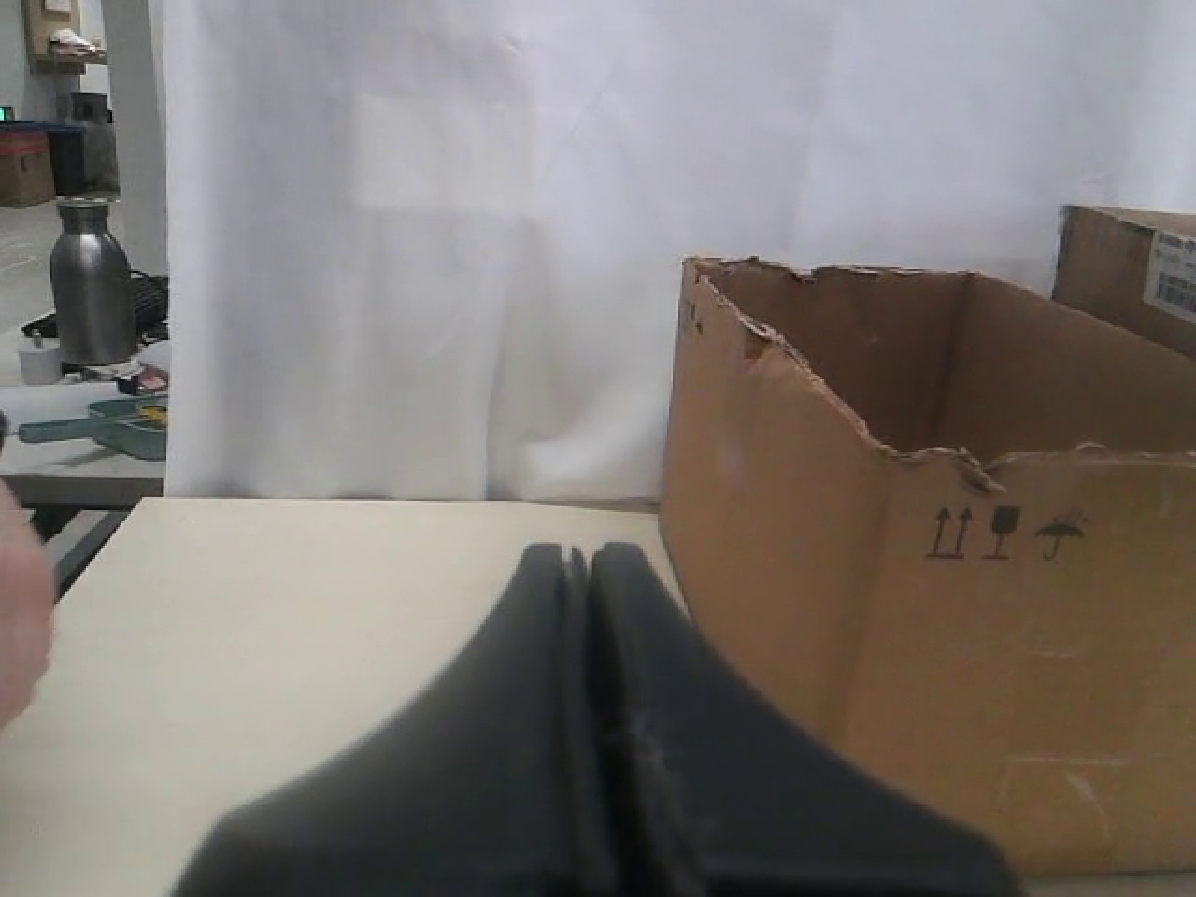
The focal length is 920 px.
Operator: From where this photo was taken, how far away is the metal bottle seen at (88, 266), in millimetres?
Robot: approximately 939 mm
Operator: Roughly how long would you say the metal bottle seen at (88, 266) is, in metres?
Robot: approximately 0.167 m
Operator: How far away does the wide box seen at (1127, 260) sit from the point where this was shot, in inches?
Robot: approximately 19.6 in
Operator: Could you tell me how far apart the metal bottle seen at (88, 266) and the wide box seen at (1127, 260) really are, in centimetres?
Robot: approximately 91.2 cm
